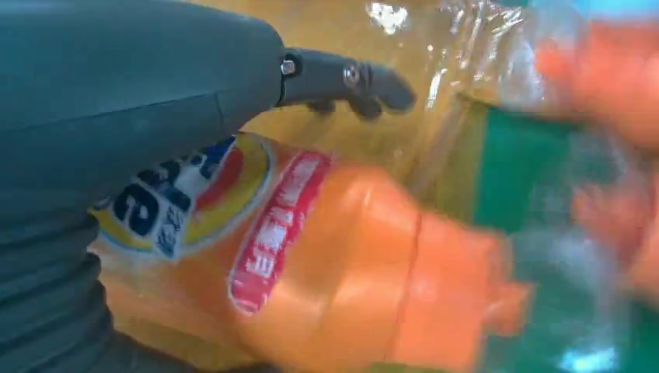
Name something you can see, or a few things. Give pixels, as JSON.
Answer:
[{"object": "bottle", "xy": [326, 264]}]

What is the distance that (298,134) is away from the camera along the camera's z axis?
7.03 inches

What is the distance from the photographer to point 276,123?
0.183m

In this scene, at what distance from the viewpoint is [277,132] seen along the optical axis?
180 mm
